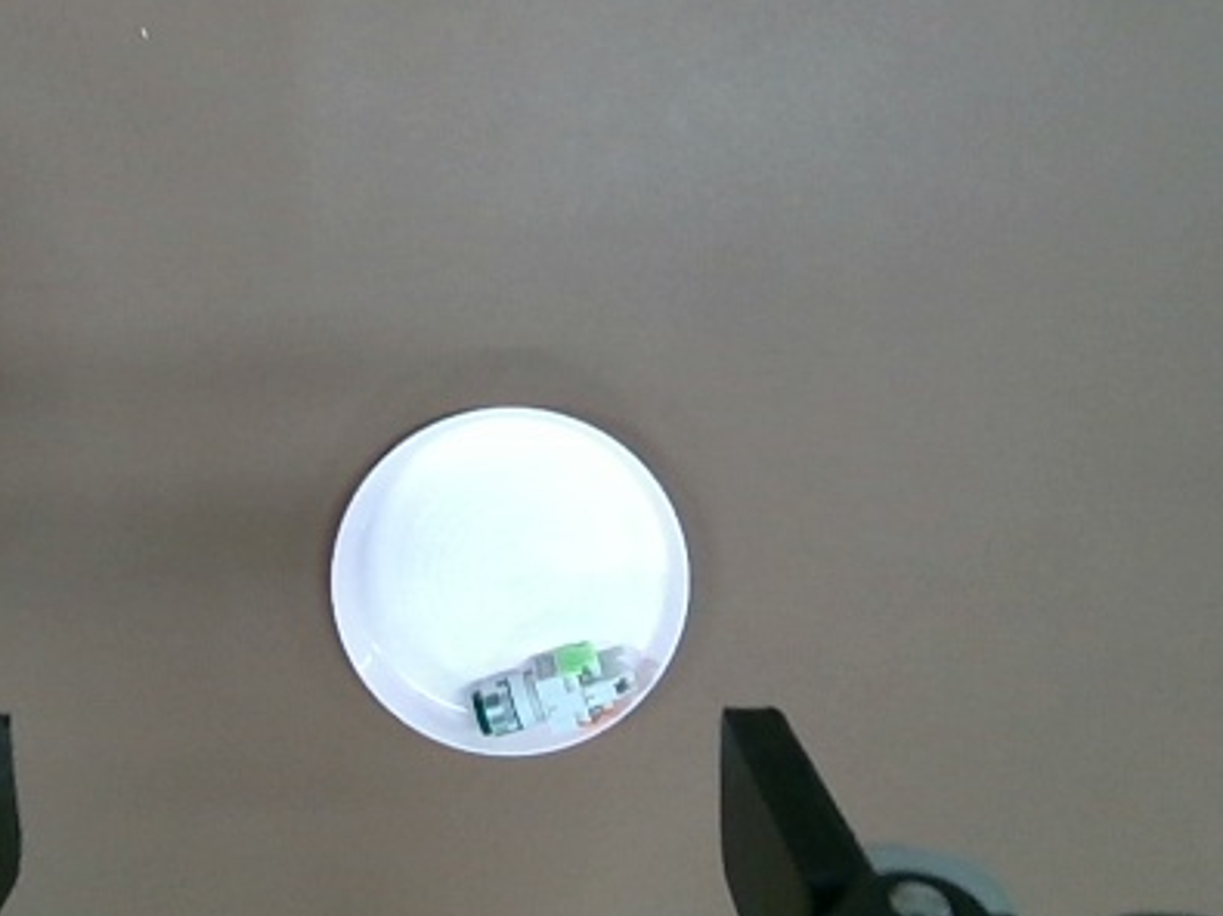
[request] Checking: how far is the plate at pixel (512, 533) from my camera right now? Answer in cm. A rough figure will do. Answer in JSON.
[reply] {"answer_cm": 63}
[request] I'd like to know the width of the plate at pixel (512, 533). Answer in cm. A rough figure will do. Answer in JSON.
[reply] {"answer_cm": 19}
